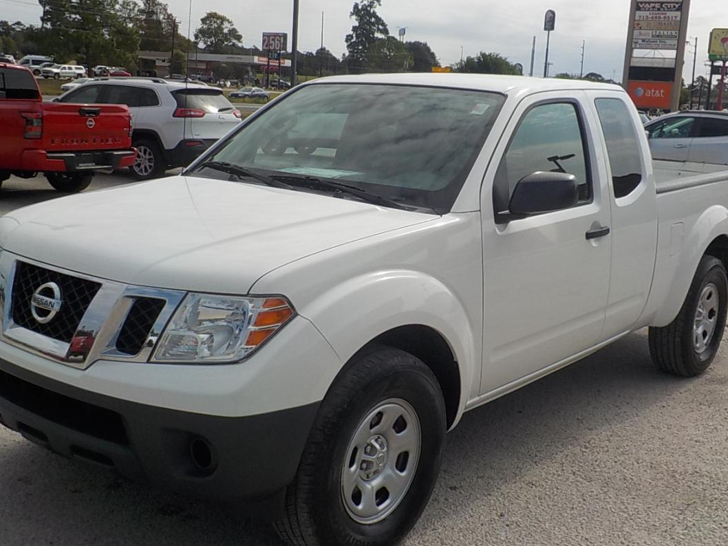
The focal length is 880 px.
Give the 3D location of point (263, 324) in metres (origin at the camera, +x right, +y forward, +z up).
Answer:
(-0.31, 2.75, -0.16)

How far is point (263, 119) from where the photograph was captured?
15.2ft

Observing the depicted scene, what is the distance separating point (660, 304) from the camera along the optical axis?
505 centimetres

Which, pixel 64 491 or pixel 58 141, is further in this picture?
pixel 58 141

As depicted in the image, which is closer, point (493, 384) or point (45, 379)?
point (45, 379)

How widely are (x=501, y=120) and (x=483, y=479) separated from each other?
5.29ft

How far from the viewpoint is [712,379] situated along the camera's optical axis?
18.4ft

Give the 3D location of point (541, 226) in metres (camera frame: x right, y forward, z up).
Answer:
(0.78, 3.85, 0.20)

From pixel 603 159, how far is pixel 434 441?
1876 mm

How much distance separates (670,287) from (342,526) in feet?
9.45

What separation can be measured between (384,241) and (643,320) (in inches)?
94.2

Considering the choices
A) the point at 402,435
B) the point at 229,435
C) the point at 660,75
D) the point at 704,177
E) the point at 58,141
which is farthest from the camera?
the point at 660,75

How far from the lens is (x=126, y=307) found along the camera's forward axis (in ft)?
9.24

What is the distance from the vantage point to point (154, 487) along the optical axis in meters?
2.85

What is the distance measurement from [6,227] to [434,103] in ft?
6.30

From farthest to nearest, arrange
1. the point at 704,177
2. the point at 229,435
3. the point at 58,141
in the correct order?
the point at 58,141
the point at 704,177
the point at 229,435

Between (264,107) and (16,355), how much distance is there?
7.31 feet

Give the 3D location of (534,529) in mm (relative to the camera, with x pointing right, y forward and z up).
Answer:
(686, 3533, -1031)

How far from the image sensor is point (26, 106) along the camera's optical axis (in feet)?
37.9

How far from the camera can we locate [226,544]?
11.0 ft

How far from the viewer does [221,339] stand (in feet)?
9.02

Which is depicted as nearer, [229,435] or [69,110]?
[229,435]

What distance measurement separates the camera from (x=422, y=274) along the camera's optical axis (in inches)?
128
